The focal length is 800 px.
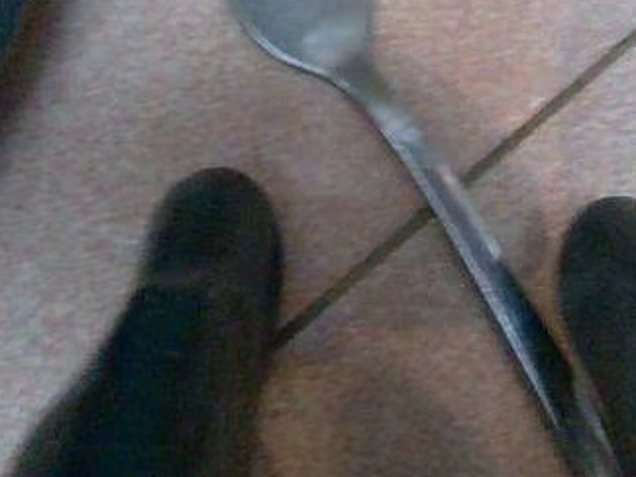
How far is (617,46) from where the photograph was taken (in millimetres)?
131

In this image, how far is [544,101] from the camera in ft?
0.411

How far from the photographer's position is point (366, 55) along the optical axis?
0.122 meters

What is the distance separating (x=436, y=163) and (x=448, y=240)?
0.012m

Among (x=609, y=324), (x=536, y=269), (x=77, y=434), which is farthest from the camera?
(x=536, y=269)

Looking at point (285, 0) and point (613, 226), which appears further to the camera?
point (285, 0)

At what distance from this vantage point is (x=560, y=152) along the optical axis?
123 mm

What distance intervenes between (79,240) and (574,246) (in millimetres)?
68

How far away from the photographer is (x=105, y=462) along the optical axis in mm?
64

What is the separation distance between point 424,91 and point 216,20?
1.34 inches

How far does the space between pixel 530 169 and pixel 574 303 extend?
0.024 meters

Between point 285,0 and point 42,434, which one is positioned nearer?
point 42,434

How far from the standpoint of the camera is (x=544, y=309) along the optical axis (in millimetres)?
113

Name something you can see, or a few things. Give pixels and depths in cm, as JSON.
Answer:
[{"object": "fork", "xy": [305, 16], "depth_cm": 12.2}]

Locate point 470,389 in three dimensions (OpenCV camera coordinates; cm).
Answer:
(2.1, 2.1, 10.8)

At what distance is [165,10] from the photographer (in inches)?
4.73

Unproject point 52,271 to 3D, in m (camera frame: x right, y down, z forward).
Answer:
(-0.035, 0.004, 0.106)

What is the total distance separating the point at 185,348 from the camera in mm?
73
